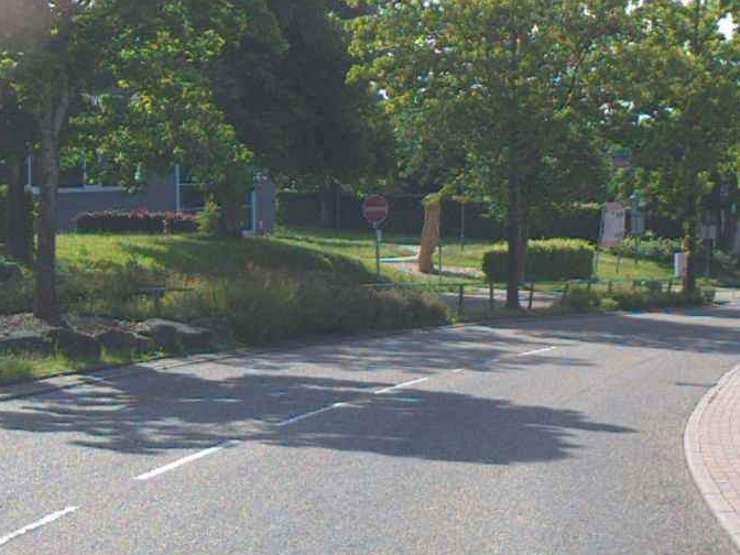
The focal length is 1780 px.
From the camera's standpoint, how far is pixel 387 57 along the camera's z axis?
4783 centimetres

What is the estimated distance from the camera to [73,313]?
98.1ft

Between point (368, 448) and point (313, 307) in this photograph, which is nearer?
point (368, 448)

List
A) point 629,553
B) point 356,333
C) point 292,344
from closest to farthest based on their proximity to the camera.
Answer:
point 629,553 < point 292,344 < point 356,333

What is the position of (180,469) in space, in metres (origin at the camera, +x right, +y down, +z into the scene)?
(-1.47, 1.42, 13.67)

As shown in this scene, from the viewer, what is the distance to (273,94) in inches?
2201

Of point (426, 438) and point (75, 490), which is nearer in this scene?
point (75, 490)

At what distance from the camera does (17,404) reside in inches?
745

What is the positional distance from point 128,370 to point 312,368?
305 cm

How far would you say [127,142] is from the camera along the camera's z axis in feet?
157

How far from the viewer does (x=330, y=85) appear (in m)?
57.4

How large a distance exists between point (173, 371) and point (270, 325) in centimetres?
617

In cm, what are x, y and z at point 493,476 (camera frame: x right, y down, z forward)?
(95, 145, 1376)

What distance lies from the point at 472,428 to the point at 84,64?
10.2m

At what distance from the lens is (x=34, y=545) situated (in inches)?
389

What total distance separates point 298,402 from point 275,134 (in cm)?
3571

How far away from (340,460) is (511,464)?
4.55ft

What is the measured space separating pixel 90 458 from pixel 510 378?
37.5 feet

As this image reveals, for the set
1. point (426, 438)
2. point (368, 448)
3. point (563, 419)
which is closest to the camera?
point (368, 448)

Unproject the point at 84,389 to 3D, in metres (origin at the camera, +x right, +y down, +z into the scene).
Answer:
(-3.47, 1.29, 21.42)

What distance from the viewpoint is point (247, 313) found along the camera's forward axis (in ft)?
98.1

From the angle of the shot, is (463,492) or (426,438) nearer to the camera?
(463,492)

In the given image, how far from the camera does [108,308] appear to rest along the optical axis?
30.1m
